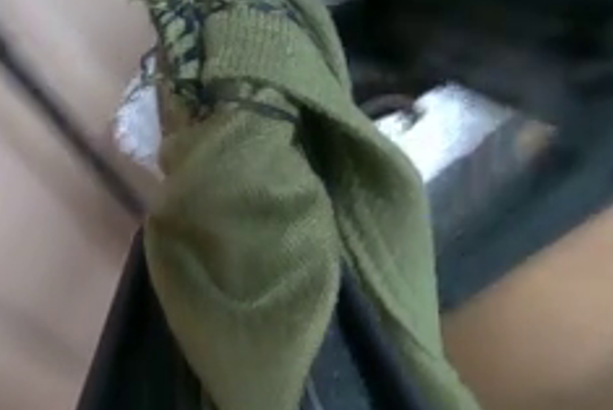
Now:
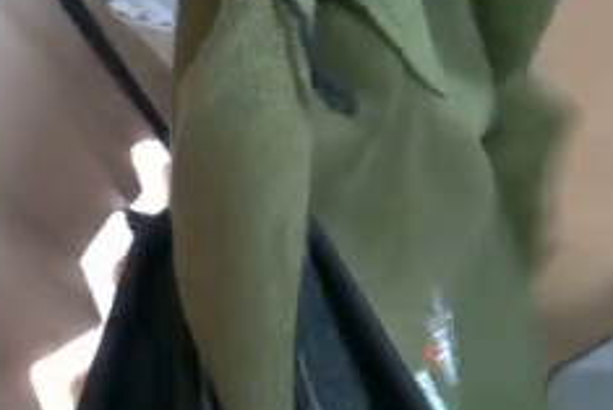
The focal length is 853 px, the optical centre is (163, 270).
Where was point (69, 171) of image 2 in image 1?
[92, 292]
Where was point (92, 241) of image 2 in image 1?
hidden
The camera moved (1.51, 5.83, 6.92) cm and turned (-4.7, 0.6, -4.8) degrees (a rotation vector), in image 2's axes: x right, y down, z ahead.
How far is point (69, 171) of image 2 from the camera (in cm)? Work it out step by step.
Same point in image 1: (92, 292)
Lens distortion: small
Without the rotation = (92, 292) rotated by (4.7, -0.6, 4.8) degrees = (84, 216)
Shift in y = 216 - 171 = 45 px
Pixels from centre = 216 - 270 = -54 px
Depth = (focal length · move down - pixels from centre · move ahead) / shift = (853 · 5.83 - (-54) · 6.92) / 45 = (4972.99 - (-373.68)) / 45 = 5346.67 / 45 = 118.8 cm
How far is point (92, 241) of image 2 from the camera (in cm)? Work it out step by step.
Same point in image 1: hidden, so can't triangulate
Estimated depth ≈ 126.3 cm
